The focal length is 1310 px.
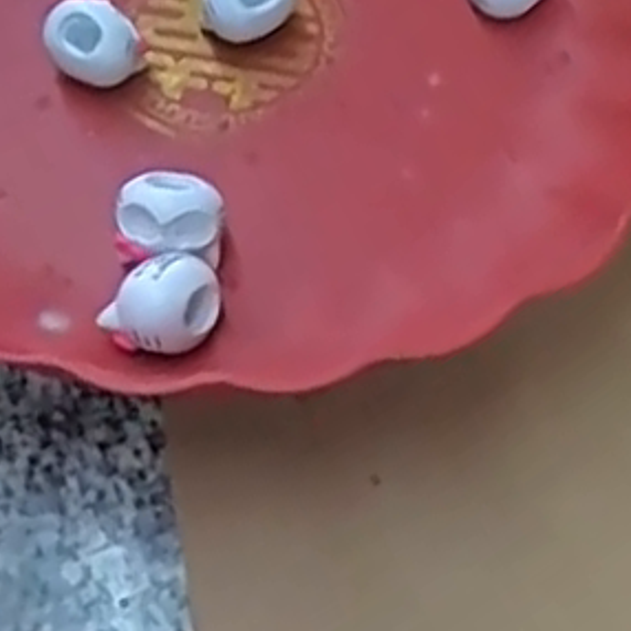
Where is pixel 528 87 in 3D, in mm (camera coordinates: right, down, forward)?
(57, -61, 349)

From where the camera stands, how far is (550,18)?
357 mm

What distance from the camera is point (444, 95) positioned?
0.346 m

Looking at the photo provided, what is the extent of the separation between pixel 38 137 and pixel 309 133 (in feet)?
0.235

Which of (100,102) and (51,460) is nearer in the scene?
(51,460)

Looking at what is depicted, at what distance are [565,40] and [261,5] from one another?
8.3 centimetres

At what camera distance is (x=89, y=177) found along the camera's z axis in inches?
13.14

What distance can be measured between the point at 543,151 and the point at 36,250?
131 millimetres

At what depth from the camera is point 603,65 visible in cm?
33.7

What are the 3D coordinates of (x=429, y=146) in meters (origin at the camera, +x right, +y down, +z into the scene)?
(0.029, -0.044, 0.340)

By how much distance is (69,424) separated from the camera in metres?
0.309

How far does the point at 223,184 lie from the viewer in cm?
32.9

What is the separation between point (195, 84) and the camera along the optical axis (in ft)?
1.138

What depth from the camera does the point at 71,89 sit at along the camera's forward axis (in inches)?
13.48

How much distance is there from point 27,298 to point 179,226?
0.043 m

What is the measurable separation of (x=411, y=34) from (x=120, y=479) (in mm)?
149

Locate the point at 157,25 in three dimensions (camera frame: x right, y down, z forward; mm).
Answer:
(-43, -80, 353)

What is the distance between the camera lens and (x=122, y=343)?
297mm

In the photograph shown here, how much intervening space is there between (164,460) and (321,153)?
0.089m
